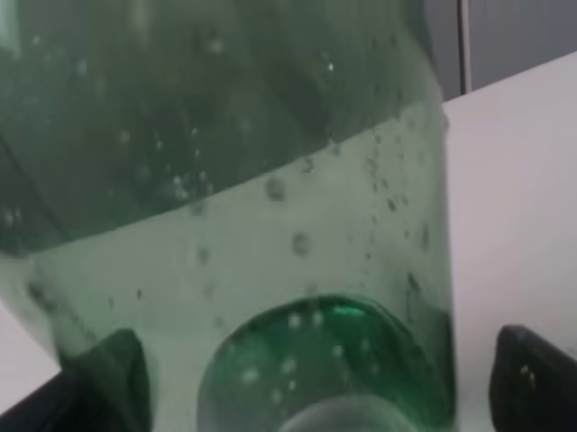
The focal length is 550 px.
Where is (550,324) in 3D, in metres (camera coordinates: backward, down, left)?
(-0.217, 0.044, -0.103)

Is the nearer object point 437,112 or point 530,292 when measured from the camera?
point 530,292

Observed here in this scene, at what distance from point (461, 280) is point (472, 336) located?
0.099 feet

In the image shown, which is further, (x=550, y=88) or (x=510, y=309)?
(x=550, y=88)

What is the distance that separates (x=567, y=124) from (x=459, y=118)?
0.060 meters

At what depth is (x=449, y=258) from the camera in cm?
25.6

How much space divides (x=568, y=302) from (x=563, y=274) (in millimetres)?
15

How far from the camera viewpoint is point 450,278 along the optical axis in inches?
9.67

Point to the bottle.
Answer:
(271, 226)

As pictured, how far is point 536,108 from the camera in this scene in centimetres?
33.0

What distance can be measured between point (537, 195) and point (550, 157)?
33mm

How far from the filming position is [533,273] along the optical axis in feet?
0.780

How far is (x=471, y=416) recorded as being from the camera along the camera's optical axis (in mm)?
196

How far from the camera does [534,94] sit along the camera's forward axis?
13.42 inches

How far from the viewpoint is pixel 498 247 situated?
0.253 m

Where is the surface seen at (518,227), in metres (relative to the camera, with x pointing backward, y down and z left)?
(-0.260, 0.007, -0.109)

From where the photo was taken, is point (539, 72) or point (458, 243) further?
point (539, 72)

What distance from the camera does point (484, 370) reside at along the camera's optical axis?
0.685 feet
